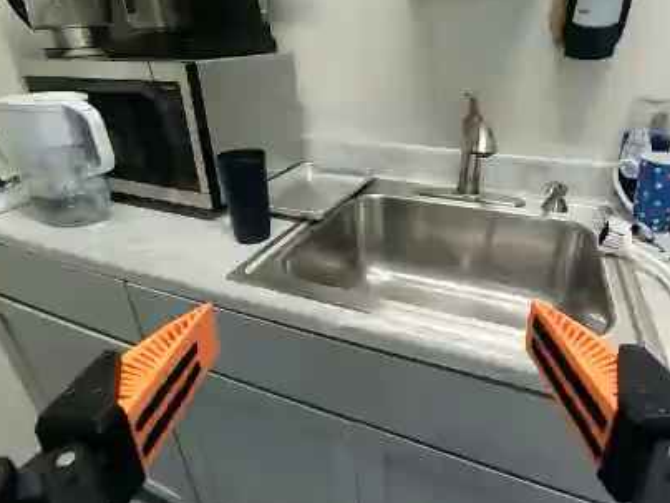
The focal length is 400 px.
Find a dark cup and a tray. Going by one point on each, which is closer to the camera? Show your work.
Dark cup: pixel (244, 196), depth: about 74.6 cm
Tray: pixel (317, 193), depth: about 101.3 cm
Comparison: 74.6 < 101.3
Closer: dark cup
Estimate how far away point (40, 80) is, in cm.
88.1
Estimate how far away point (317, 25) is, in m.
1.050
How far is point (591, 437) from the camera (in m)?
0.130
